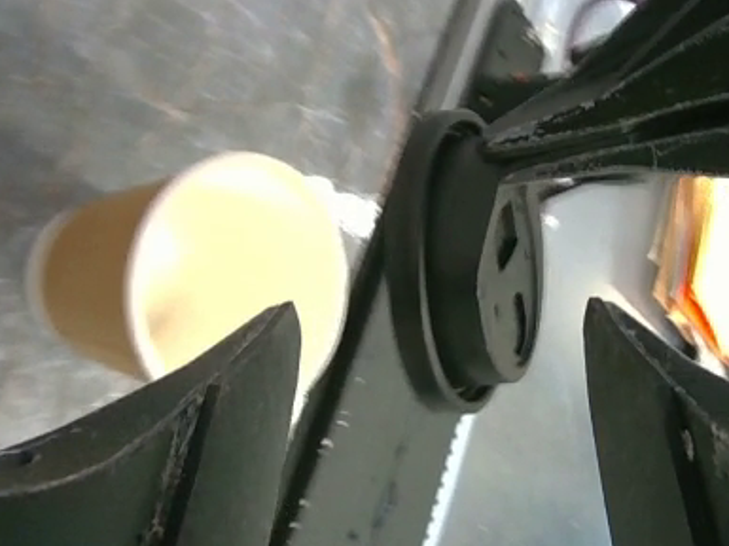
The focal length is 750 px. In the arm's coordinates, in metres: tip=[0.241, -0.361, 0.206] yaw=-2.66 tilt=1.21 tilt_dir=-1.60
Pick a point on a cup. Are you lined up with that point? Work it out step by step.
Cup: at (175, 260)
Going straight down, the gripper lands at: (117, 307)
Error right in the picture: about 0.063 m
Error up in the picture: about 0.018 m
Picture right, in the arm's axes = (cos(yaw), sin(yaw)) = (cos(-2.66), sin(-2.66)) = (-0.886, -0.463)
Picture up, in the arm's axes = (-sin(yaw), cos(yaw)) = (0.463, -0.886)
Move = error right * picture right + error up * picture up = 0.063 * (-0.886, -0.463) + 0.018 * (0.463, -0.886) = (-0.047, -0.045) m
New position = tip + move = (0.241, -0.361) + (-0.047, -0.045) = (0.194, -0.406) m
Distance to move = sqrt((-0.047)^2 + (-0.045)^2) = 0.065 m
Lined up (within 0.02 m)? 0.065 >= 0.02, so no
